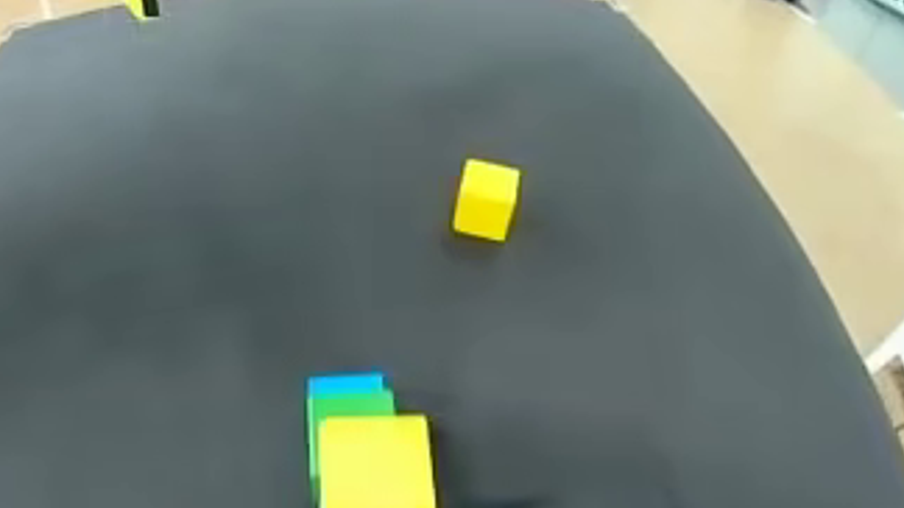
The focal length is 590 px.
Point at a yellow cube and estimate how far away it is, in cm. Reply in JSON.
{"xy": [378, 473], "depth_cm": 15.6}
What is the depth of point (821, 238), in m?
1.60
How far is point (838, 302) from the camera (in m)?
1.44
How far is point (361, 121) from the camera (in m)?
0.39
